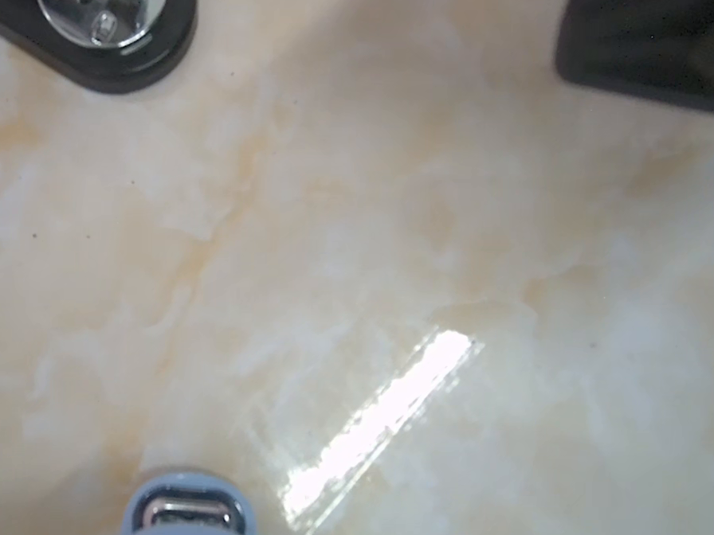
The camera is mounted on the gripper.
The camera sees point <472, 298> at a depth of 138 mm.
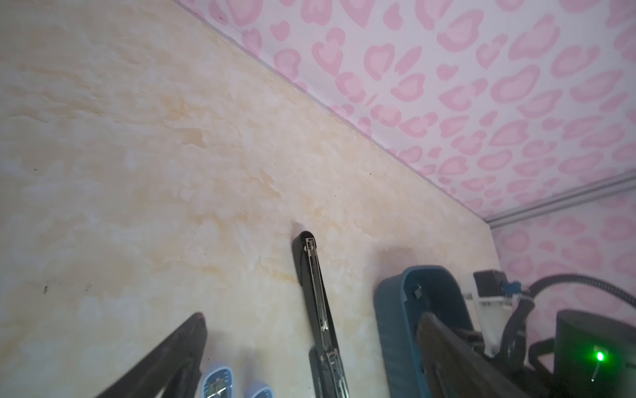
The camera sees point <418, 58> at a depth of 421 mm.
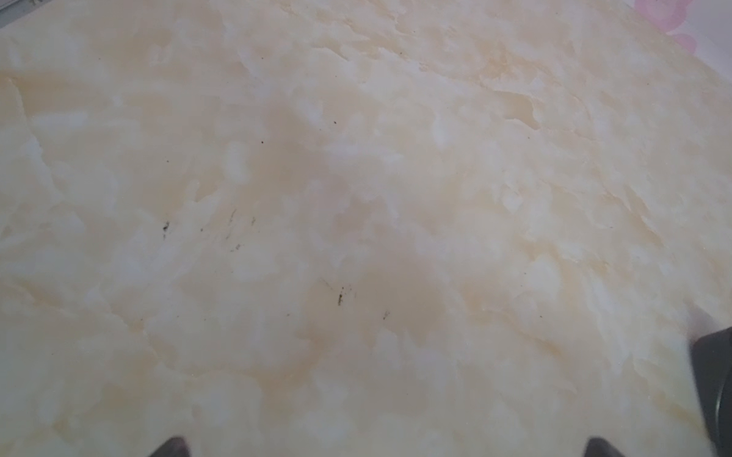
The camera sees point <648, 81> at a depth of 373 mm.
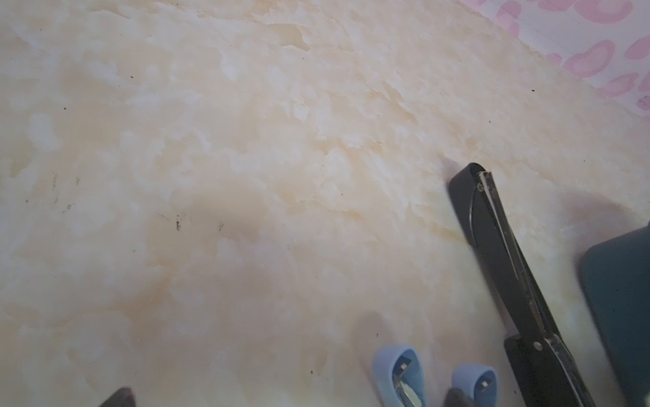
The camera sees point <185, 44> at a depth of 246 mm.
